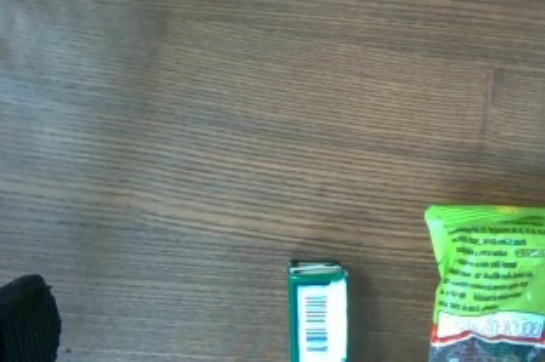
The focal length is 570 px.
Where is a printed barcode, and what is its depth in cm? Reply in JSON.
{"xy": [314, 301], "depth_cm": 23.1}
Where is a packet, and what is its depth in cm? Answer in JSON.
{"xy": [507, 249], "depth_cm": 24.0}
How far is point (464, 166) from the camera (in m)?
0.280
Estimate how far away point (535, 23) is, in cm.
29.3
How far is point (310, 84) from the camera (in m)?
0.277
